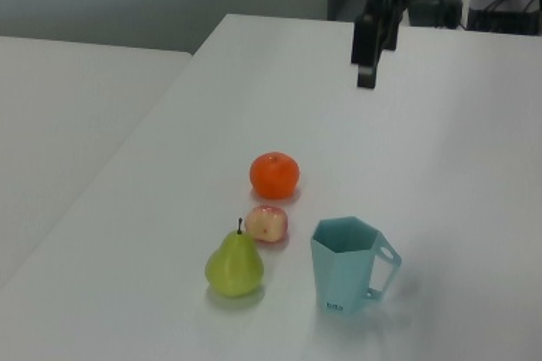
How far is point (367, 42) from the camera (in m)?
0.972
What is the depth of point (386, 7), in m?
0.986
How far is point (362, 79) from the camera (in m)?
1.024
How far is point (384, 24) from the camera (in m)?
0.995
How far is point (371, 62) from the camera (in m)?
0.983
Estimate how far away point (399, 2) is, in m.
1.007
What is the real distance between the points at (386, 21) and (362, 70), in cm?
6.1
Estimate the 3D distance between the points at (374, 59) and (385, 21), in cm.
4.9
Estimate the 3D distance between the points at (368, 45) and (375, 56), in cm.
3.1
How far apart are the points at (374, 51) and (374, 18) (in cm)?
3.7
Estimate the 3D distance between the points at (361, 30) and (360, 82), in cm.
7.8
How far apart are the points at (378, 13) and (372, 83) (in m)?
0.089
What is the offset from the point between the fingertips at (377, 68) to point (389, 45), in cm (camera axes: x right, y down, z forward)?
2.1, -3.3, 2.1
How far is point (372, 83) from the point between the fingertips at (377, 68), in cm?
5.1
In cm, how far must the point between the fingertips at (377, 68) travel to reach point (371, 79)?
5.3
